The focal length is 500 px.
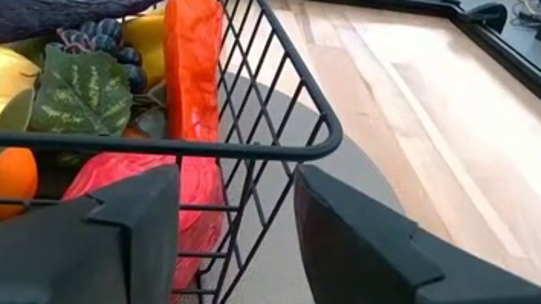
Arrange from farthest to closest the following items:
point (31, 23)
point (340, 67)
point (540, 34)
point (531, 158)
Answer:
point (540, 34), point (340, 67), point (531, 158), point (31, 23)

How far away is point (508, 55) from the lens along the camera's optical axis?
0.633 meters

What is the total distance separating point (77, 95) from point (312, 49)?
1.242 ft

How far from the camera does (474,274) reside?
69mm

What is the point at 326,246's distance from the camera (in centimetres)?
9.0

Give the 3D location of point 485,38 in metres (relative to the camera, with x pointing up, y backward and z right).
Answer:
(0.150, -0.680, 0.277)

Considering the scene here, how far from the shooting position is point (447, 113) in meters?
0.499

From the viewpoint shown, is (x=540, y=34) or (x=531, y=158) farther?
(x=540, y=34)

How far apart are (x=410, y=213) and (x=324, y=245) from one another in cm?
28.3

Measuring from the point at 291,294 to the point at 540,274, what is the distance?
0.543 feet

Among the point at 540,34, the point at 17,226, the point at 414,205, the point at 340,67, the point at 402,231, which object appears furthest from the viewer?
the point at 540,34

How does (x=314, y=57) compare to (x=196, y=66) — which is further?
(x=314, y=57)

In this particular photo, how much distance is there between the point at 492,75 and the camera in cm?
60.2

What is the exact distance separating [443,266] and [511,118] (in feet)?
1.631

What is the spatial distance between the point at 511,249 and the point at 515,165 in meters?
0.114

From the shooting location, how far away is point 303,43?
1.910 feet

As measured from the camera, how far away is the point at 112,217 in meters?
0.066

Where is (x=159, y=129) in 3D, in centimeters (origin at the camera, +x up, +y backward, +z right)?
(1.4, -29.7, -6.8)

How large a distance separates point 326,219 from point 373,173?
1.010 ft

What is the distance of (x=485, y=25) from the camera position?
715 millimetres

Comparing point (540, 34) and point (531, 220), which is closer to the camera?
point (531, 220)

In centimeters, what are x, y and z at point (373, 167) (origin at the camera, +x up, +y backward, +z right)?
(-1.0, -39.7, 7.7)

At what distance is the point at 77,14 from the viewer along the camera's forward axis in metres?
0.309
